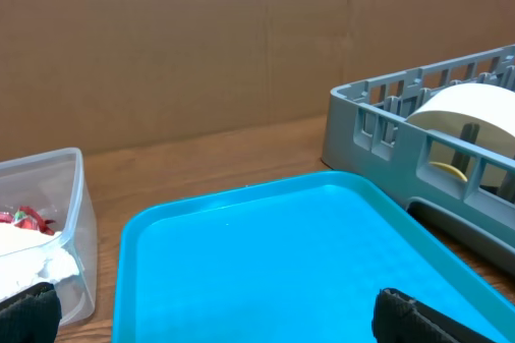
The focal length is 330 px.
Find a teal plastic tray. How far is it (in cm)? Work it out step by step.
Position in the image: (259, 264)
Opposite edges: (119, 269), (470, 269)
Apparent span = 470 - 119 = 351 px
True span: about 31.5 cm
Depth = focal length * true span / apparent span = 330 * 31.5 / 351 = 29.6 cm
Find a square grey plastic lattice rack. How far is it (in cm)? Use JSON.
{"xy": [376, 147], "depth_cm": 38.4}
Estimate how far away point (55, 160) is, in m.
0.377
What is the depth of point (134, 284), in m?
0.323
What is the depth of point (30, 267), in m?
0.240
